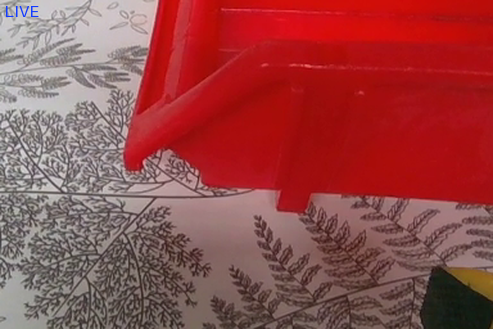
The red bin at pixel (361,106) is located 7 centimeters from the end effector's fingertips.
